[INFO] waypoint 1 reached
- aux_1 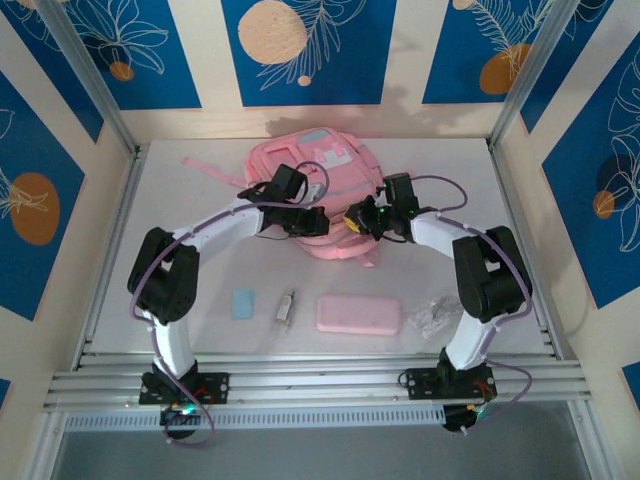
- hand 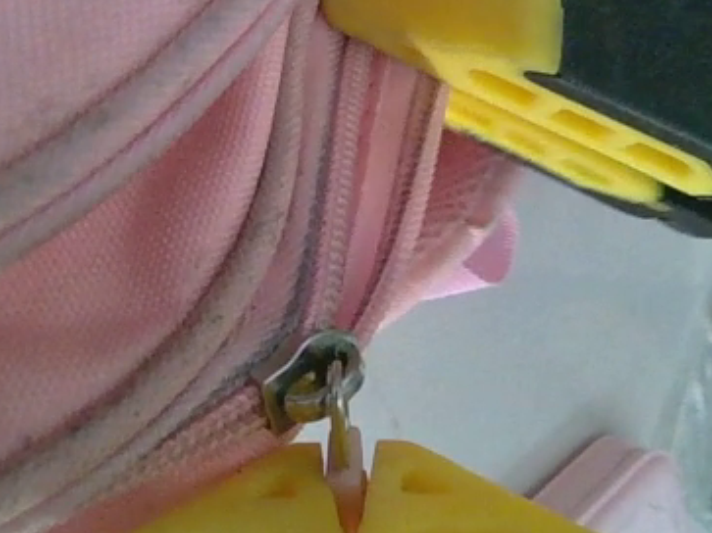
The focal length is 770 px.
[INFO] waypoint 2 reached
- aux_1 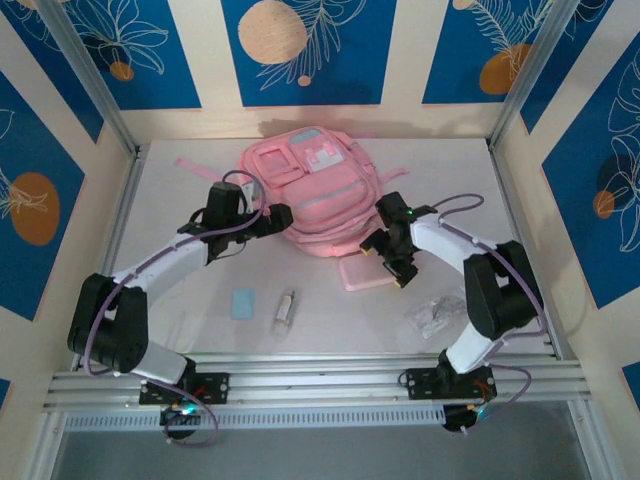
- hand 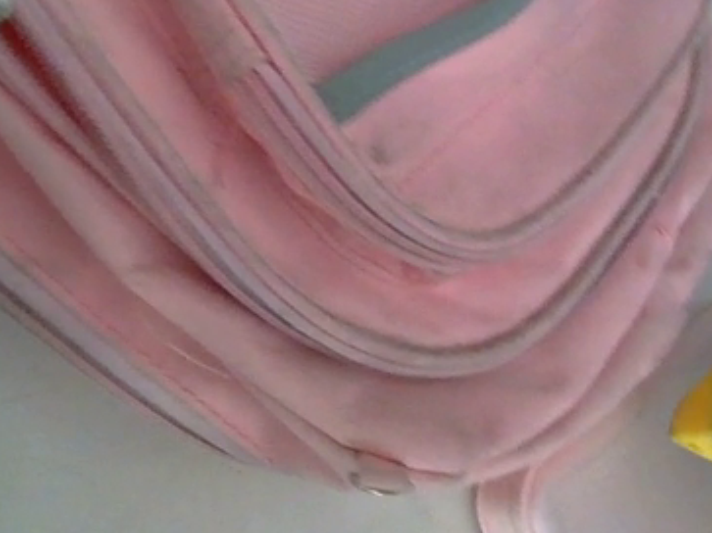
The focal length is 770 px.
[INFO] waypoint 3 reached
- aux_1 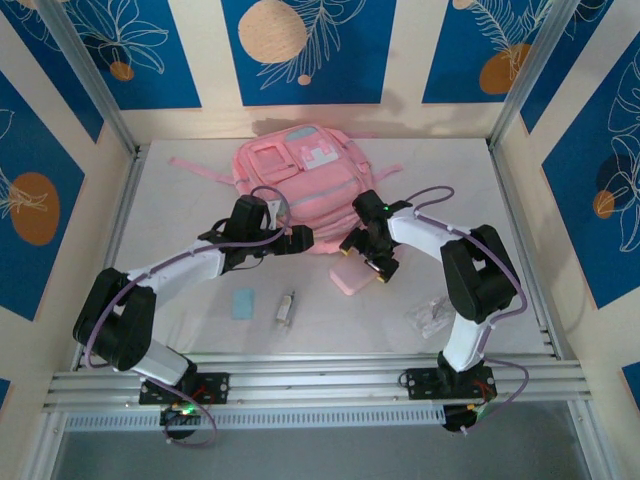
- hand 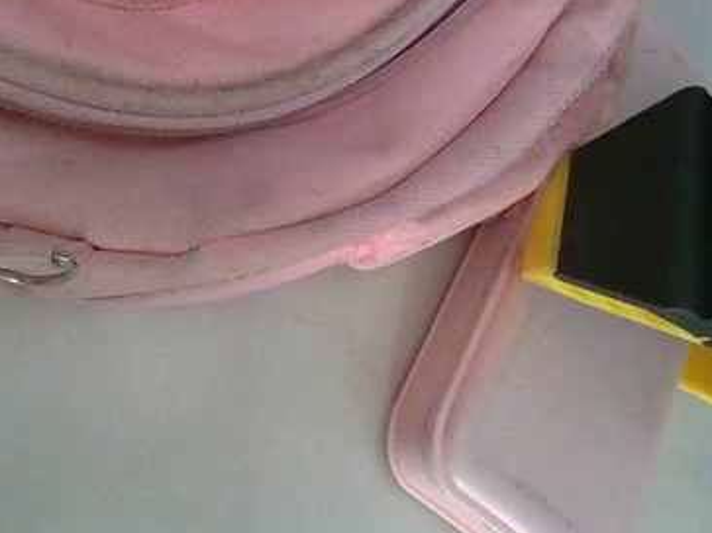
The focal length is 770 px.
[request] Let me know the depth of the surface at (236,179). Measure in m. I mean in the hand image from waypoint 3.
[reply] approx. 0.121 meters
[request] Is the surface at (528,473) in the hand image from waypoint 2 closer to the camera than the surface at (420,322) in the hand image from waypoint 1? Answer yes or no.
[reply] no
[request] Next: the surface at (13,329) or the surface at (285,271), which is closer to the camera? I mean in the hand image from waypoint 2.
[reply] the surface at (285,271)
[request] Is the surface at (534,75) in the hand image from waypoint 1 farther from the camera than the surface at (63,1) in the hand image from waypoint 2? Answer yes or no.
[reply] no
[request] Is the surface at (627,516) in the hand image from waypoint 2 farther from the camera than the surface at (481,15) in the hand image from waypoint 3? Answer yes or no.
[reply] yes
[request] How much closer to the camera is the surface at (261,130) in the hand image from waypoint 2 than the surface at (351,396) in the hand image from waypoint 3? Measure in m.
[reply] 0.087 meters
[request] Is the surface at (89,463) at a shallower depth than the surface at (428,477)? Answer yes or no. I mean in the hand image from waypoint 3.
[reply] yes
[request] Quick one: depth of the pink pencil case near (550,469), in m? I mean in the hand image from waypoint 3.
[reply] approx. 0.238 meters
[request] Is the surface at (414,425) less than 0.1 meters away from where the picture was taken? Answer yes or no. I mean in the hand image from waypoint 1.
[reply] no
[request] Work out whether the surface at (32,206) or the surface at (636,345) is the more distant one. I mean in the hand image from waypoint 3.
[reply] the surface at (636,345)
